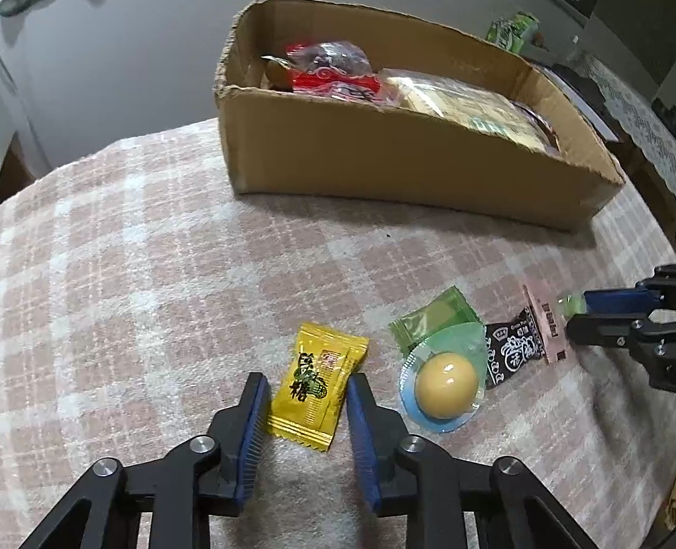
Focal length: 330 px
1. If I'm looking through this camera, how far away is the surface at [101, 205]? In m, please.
The camera is 0.143 m from the surface at [101, 205].
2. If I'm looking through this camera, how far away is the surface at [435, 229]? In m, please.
The camera is 0.174 m from the surface at [435, 229].
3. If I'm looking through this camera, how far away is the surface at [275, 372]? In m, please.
The camera is 0.123 m from the surface at [275, 372].
